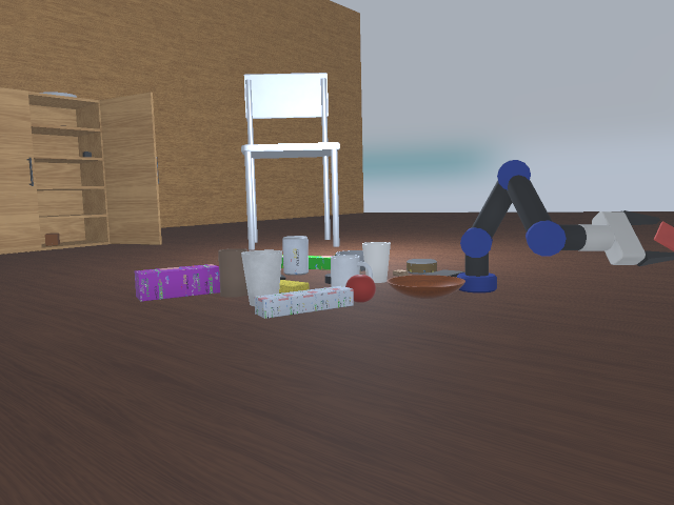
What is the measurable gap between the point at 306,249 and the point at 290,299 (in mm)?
525

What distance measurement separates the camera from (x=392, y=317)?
954mm

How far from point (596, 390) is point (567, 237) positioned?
1.580ft

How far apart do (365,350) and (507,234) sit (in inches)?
85.88

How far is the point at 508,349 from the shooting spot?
0.75 metres

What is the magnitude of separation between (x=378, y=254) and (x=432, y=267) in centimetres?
21.9

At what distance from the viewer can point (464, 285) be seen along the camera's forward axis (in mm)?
1178

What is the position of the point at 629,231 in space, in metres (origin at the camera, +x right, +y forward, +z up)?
(0.572, 1.048, 0.040)

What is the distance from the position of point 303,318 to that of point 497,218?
0.50 meters

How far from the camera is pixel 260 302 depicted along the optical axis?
3.173 ft

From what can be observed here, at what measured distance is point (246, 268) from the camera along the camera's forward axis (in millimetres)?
1057

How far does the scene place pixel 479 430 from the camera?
495 millimetres

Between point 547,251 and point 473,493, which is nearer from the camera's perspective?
point 473,493

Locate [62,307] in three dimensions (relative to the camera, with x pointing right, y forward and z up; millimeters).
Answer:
(-602, 1091, -122)

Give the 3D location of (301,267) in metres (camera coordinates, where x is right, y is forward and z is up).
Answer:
(-0.103, 1.484, -0.045)

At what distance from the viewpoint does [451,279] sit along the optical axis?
46.95 inches

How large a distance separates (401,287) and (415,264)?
37.0 cm

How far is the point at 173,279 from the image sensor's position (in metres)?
1.18

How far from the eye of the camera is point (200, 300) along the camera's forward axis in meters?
1.14
